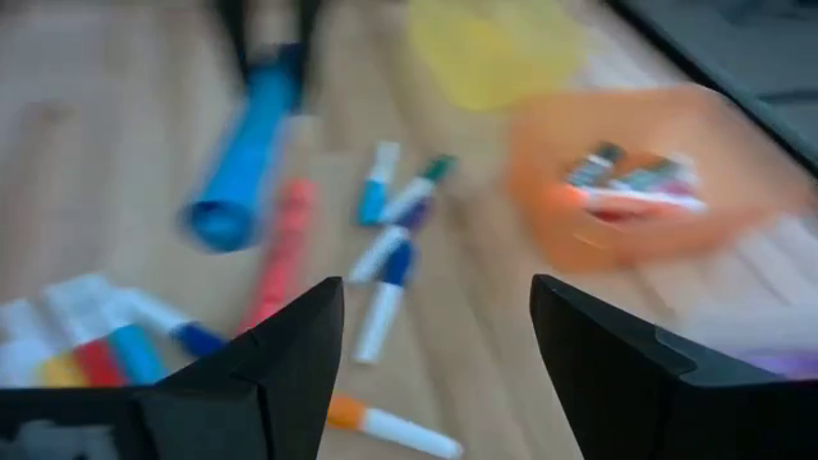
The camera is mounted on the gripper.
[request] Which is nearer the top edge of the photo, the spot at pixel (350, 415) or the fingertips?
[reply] the fingertips
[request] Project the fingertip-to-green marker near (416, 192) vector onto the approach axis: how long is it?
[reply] approx. 8.2 inches
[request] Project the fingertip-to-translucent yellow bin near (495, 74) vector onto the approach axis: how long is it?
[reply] approx. 11.4 inches
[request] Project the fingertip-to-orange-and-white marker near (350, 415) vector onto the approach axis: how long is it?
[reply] approx. 2.8 inches
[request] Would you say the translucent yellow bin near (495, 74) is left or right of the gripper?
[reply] right
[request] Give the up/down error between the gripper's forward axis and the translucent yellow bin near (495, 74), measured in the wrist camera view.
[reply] up by 2.1 inches
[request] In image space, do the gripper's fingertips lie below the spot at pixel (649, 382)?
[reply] no
